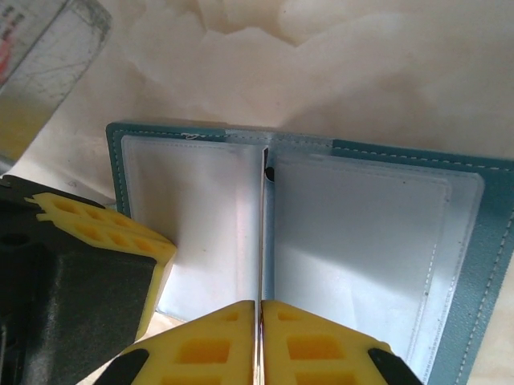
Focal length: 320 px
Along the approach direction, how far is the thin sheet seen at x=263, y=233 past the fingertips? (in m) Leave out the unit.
0.045

